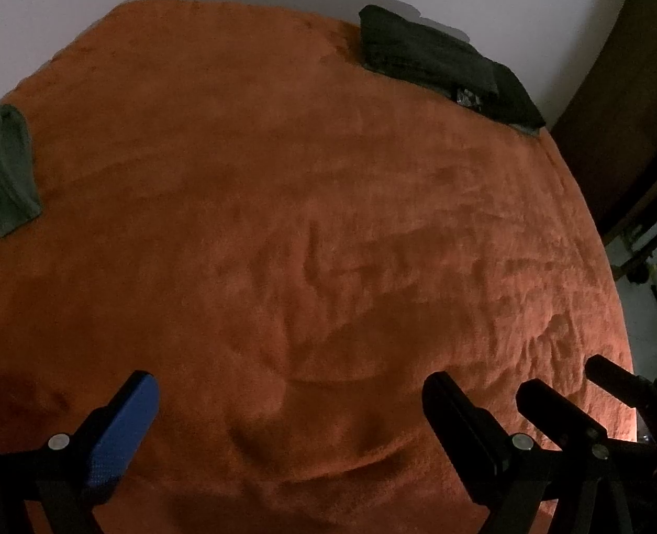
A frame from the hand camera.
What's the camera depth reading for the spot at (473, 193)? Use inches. 19.1 in
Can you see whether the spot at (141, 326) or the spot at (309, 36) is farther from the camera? the spot at (309, 36)
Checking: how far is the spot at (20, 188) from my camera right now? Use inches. 9.2 in
